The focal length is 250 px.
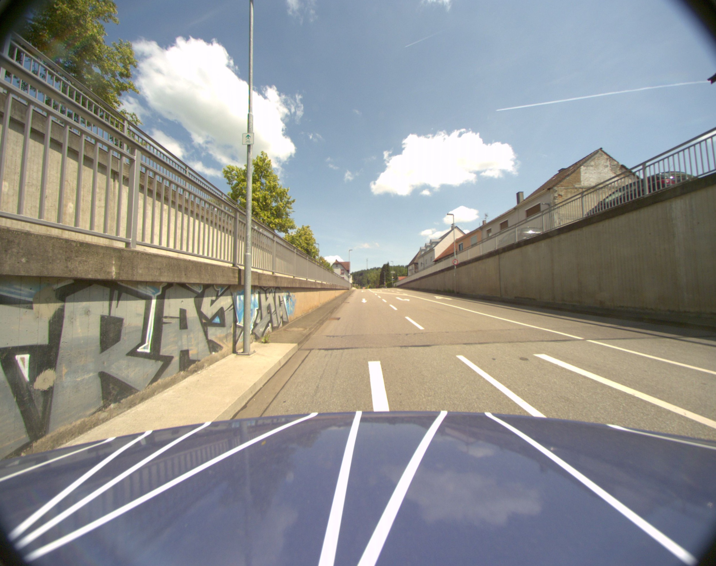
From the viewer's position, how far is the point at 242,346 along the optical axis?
5.55 metres

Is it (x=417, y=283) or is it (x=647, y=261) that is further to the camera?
(x=417, y=283)

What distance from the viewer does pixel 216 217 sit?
475 centimetres

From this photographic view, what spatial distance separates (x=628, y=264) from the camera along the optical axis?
9.39 m

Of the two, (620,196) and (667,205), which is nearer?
(667,205)

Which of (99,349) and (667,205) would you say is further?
(667,205)

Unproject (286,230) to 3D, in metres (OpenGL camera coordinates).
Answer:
(-6.94, 5.29, -24.03)

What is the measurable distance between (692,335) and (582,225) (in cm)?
622

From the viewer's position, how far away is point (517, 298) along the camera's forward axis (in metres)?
16.1

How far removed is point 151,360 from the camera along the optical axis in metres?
3.16

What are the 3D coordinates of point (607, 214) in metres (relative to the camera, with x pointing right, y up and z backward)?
(9.89, 2.85, -10.01)

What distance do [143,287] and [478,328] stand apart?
872 centimetres

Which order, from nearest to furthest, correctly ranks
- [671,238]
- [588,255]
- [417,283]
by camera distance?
[671,238], [588,255], [417,283]

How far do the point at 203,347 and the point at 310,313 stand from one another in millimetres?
8634

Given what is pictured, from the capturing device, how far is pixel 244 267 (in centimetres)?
496

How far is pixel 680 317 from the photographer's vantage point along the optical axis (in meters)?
7.86

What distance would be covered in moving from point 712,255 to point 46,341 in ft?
44.7

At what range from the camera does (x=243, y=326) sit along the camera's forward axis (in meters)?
4.89

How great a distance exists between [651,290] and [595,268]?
2284 millimetres

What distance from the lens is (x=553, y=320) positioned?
942cm

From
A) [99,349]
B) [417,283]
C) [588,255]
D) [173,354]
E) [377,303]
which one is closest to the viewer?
[99,349]

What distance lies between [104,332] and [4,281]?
0.97 meters

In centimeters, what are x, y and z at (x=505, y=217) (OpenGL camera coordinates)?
(1760, 825, -3036)
